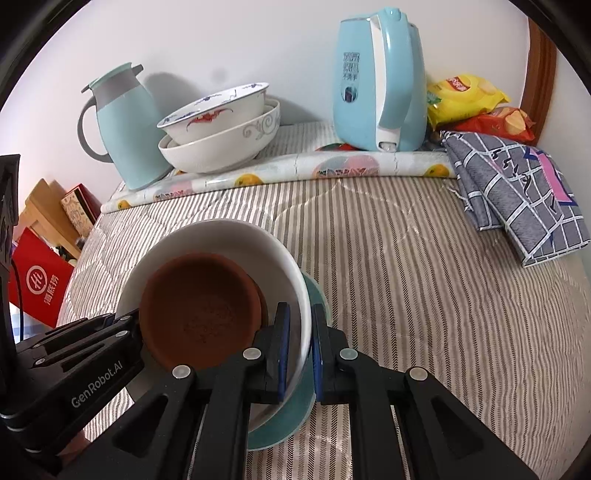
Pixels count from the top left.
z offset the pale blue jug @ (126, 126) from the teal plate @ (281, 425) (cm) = 14.2
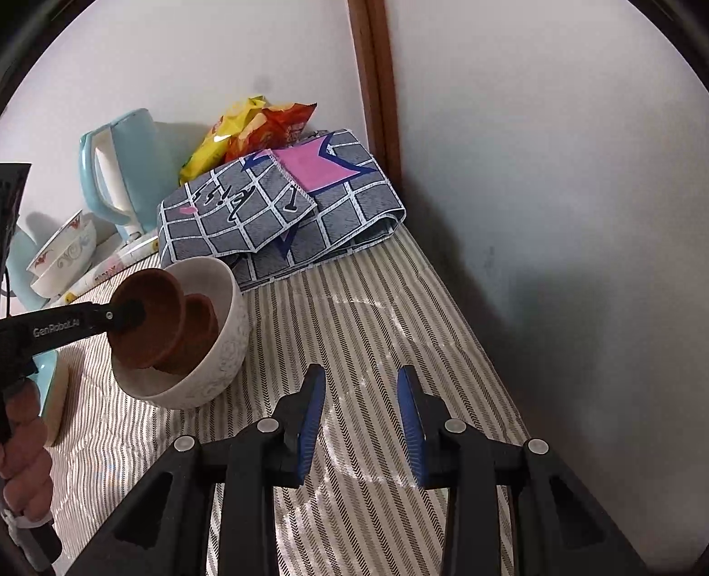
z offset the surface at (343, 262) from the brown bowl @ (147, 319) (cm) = 9.2
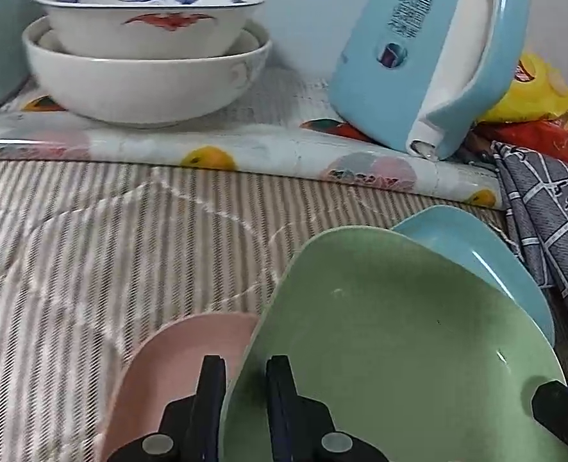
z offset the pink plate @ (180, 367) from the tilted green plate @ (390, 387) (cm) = 2.3
